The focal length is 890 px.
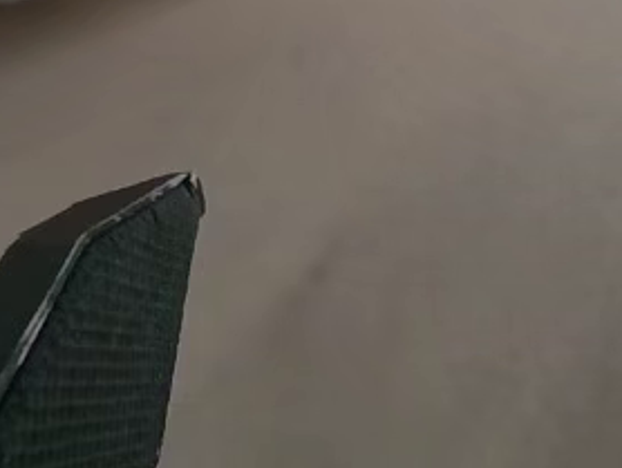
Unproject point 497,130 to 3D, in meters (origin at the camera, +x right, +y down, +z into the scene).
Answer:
(0.035, -0.019, 0.160)

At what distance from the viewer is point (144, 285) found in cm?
8.8

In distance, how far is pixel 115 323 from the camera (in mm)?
81

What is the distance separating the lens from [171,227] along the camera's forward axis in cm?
9.6

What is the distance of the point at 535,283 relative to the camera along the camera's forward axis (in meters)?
0.135

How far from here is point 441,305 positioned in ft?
0.447

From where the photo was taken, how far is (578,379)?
0.396 ft

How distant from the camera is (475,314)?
13.4cm

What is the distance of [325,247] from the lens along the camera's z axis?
0.492ft

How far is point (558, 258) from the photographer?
136 mm
